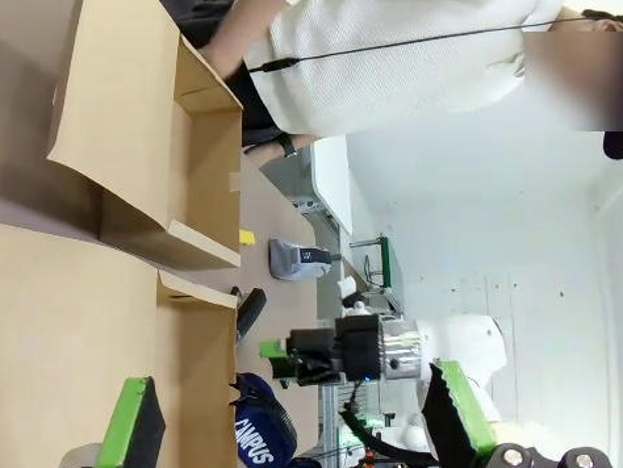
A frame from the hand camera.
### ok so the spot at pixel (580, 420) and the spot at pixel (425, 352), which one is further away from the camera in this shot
The spot at pixel (580, 420)

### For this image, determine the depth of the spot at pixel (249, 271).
0.85 metres

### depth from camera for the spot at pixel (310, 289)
1.22 metres

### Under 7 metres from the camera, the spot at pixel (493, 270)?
Yes

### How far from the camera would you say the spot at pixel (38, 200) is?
0.39 metres

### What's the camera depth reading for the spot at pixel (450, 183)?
3.68 metres

